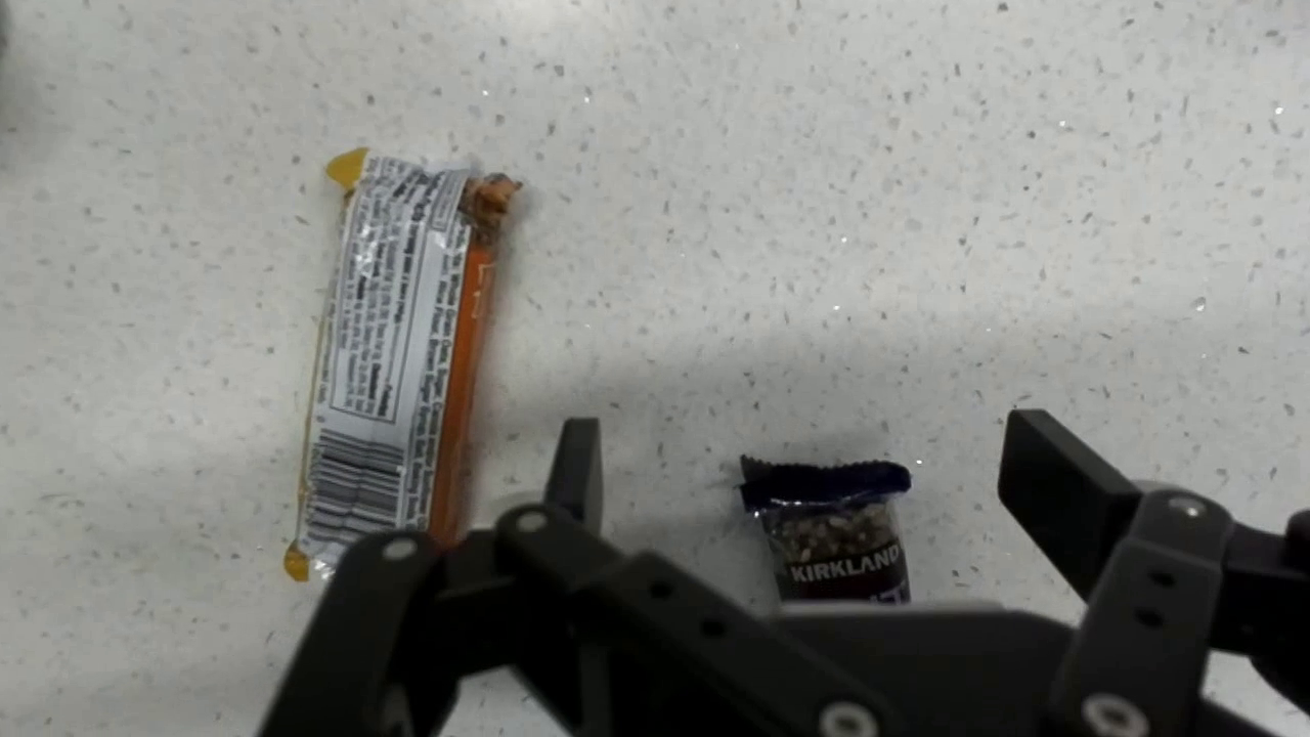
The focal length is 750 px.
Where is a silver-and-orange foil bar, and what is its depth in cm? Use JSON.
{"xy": [394, 349], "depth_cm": 18.5}
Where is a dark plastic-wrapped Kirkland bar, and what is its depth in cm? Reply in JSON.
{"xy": [836, 537], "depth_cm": 20.4}
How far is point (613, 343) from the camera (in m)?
0.210
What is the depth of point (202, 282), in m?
0.210
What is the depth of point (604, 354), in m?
0.210
